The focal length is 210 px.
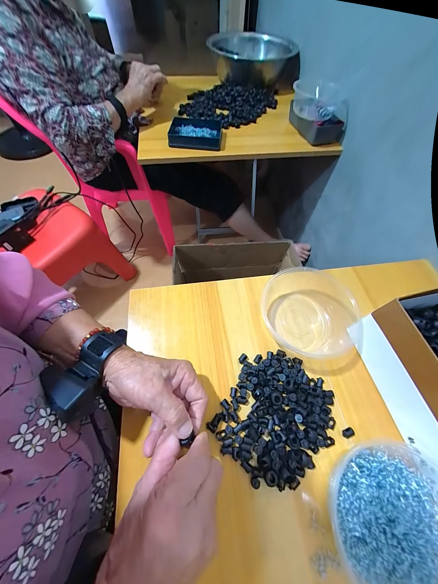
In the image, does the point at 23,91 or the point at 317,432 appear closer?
the point at 317,432

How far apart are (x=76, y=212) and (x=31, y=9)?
1.439 ft

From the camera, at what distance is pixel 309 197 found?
34.66 inches

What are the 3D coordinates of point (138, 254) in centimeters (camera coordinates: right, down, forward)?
(-39.7, -18.4, 104.8)

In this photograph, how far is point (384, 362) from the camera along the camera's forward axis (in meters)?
0.306

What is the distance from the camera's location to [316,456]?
0.906ft

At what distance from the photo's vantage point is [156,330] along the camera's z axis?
353 mm

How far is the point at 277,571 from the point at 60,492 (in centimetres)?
24.2

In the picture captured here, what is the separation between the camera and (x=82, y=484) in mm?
250

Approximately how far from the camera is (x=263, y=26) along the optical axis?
3.419ft

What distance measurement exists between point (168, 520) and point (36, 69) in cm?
81.4

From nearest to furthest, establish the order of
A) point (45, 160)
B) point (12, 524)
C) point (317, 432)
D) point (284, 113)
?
point (12, 524)
point (317, 432)
point (284, 113)
point (45, 160)

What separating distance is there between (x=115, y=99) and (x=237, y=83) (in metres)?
0.436

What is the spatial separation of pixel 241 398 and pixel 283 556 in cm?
15.6

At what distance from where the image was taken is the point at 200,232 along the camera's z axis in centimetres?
103.5

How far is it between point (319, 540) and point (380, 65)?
0.876m

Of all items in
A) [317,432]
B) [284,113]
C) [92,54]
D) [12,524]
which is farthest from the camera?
[284,113]

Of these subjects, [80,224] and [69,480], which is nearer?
[69,480]

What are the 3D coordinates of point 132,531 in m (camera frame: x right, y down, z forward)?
(-0.065, 0.181, 0.160)

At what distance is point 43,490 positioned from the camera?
20.7 cm

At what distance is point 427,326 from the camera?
31.0cm

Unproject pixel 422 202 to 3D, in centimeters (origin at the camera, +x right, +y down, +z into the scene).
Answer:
(46.4, -20.4, 48.4)
